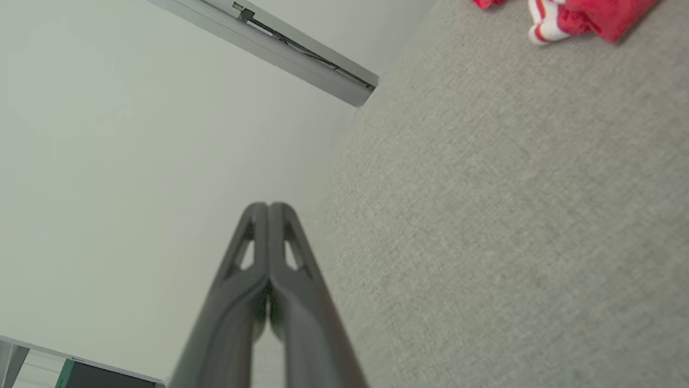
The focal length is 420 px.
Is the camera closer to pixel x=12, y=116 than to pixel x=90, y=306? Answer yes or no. Yes
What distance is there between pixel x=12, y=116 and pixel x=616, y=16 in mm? ~817 millimetres
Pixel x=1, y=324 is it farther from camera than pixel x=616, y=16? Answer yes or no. Yes
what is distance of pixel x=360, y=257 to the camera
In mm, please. Roughly 288 millimetres from the viewpoint.
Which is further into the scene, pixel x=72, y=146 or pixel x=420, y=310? Pixel x=72, y=146 is further away.
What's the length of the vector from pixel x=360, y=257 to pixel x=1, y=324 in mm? Estimated: 1128 millimetres.
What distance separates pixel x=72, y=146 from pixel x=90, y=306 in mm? Just about 457 millimetres.
